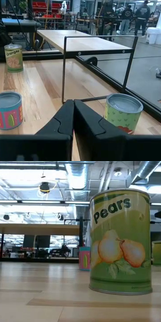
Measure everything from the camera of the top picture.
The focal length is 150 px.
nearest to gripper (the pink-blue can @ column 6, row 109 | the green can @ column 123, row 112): the green can
